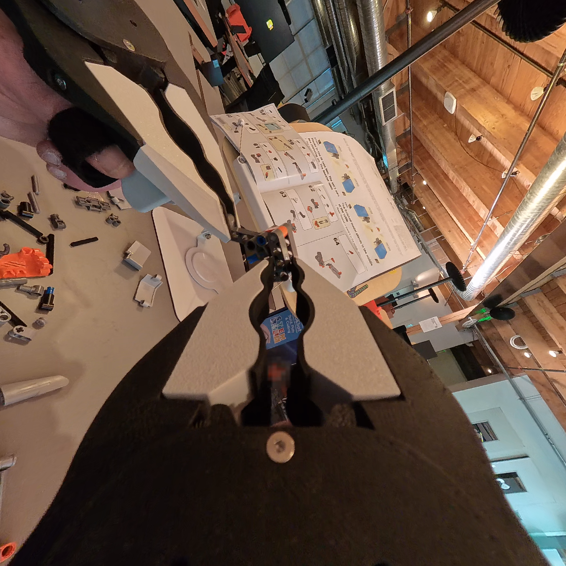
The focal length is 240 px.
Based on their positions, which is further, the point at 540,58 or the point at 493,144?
the point at 493,144

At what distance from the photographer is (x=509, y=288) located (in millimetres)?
3848

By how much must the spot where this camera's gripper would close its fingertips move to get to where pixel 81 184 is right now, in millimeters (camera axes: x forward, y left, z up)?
(24, 150, 58)

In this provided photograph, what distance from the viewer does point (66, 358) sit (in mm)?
220

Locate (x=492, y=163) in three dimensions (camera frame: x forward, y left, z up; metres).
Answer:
(3.753, -3.306, 1.885)

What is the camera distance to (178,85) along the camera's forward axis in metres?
0.157

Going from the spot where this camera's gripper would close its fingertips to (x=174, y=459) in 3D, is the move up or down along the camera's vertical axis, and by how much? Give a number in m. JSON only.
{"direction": "down", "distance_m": 0.050}

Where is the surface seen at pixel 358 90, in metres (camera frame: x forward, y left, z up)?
(0.945, -0.300, 0.765)

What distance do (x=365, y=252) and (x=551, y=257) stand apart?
381.9cm

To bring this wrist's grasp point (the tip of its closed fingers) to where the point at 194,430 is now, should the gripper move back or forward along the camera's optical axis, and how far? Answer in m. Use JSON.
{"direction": "back", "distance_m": 0.100}

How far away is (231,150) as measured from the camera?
1.210 feet

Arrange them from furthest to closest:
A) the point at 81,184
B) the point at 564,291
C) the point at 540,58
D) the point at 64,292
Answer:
the point at 564,291
the point at 540,58
the point at 64,292
the point at 81,184

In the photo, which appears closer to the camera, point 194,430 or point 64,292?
point 194,430

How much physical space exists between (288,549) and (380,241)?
1.427 ft

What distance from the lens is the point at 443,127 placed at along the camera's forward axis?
4402 mm

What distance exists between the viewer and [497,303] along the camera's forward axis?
4.411 meters

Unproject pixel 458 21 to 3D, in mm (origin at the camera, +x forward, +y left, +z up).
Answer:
(819, -607, 904)

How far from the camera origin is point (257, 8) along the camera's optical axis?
164.70 inches

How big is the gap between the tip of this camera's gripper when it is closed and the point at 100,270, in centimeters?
25.4

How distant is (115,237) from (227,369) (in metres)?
0.336

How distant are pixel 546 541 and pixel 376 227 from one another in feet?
25.141

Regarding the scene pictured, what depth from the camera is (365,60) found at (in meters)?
4.694

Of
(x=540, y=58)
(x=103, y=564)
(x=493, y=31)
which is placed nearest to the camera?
(x=103, y=564)

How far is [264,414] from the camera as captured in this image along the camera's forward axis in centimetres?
37.7

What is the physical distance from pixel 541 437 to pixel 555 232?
4.930m

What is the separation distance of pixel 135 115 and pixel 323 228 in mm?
295

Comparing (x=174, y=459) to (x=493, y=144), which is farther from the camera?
(x=493, y=144)
